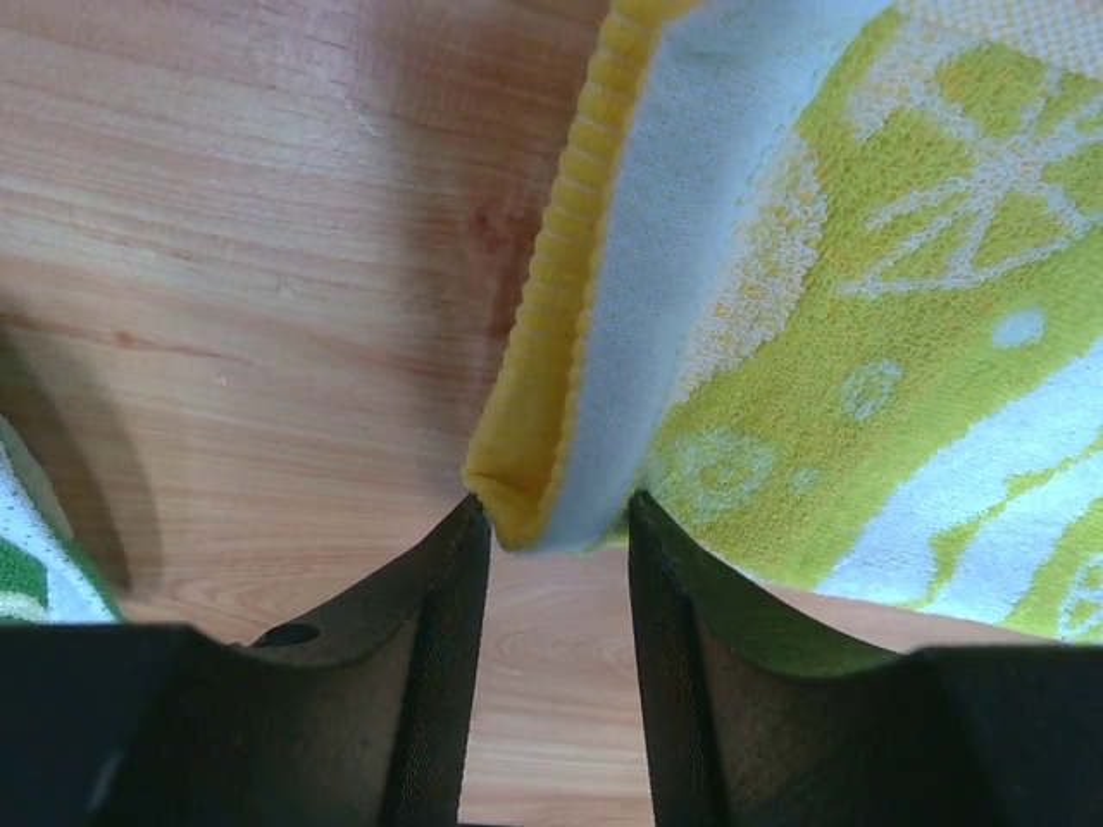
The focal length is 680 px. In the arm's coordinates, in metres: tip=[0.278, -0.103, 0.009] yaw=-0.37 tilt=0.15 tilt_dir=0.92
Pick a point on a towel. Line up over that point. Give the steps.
Towel: pixel (810, 317)
Where the gripper would land: (558, 510)
Gap right in the image ≈ 0.044 m
Gap up in the image ≈ 0.050 m
Image right, in the arm's axes = (cos(yaw), sin(yaw)) = (cos(-0.37), sin(-0.37)) = (0.932, -0.362)
Image up, in the arm's axes = (-sin(yaw), cos(yaw)) = (0.362, 0.932)
Move = gap right · image right + gap up · image up = 0.044 · (0.932, -0.362) + 0.050 · (0.362, 0.932) = (0.059, 0.031) m
Goal = tip + move = (0.278, -0.103) + (0.059, 0.031) = (0.337, -0.072) m
Distance to move = √(0.059² + 0.031²) = 0.067 m
Lined up before moving (within 0.02 m)? 0.067 ≥ 0.02, so no
